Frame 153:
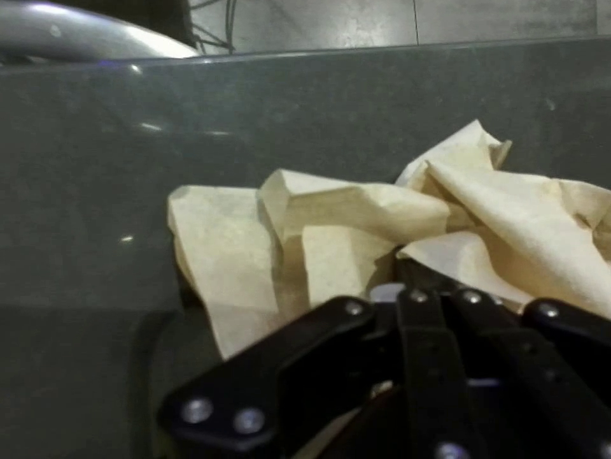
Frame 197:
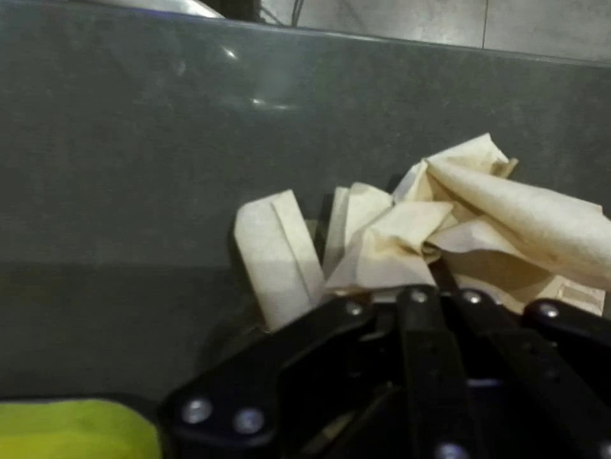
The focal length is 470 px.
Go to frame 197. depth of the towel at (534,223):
138 millimeters
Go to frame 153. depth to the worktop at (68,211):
149 millimeters
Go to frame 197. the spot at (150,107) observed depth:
160 millimeters
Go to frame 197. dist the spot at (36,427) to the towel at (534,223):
159 millimeters
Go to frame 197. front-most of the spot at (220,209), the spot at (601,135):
The spot at (220,209)
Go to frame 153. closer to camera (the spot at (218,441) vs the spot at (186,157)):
The spot at (218,441)
